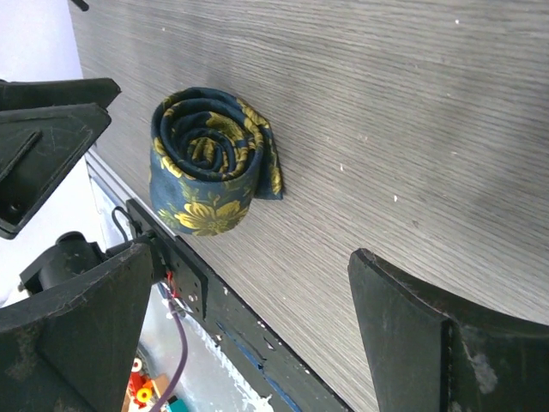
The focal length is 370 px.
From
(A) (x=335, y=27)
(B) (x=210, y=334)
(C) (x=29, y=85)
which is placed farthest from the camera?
(B) (x=210, y=334)

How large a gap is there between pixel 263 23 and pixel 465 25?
114mm

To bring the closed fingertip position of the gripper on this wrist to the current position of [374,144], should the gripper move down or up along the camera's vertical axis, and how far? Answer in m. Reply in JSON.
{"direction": "up", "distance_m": 0.050}

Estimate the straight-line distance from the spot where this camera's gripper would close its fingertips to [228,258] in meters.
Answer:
0.201

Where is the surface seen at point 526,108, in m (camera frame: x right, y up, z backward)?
(0.087, 0.033, -0.131)

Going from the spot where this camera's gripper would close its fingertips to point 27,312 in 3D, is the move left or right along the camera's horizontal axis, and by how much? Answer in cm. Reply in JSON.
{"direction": "left", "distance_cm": 4.4}

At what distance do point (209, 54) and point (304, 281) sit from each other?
17.5 centimetres

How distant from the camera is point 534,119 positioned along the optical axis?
0.130 meters

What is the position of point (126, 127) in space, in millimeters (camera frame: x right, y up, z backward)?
(-180, 95, -444)

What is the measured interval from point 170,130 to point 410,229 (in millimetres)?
148

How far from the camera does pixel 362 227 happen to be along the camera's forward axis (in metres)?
0.206

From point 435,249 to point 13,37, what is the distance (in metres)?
0.611

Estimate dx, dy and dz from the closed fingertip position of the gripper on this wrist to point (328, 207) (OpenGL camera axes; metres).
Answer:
(0.042, 0.019, -0.073)

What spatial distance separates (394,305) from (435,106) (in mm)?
91

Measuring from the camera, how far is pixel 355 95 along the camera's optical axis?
0.182m

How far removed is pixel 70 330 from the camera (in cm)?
8.1

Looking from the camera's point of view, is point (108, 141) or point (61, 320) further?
point (108, 141)

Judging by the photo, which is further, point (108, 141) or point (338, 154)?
point (108, 141)

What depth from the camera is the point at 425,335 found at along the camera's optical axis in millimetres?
84

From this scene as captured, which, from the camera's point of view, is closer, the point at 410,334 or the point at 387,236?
the point at 410,334

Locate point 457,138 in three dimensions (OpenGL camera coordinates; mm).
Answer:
(73, 27, -152)

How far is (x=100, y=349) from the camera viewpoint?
0.097m

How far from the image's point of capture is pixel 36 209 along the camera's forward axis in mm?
202

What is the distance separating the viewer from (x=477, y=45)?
136 mm

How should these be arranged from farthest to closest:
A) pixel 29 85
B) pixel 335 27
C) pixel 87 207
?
pixel 87 207
pixel 29 85
pixel 335 27

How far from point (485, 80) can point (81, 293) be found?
150 millimetres

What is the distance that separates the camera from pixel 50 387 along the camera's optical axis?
73 mm
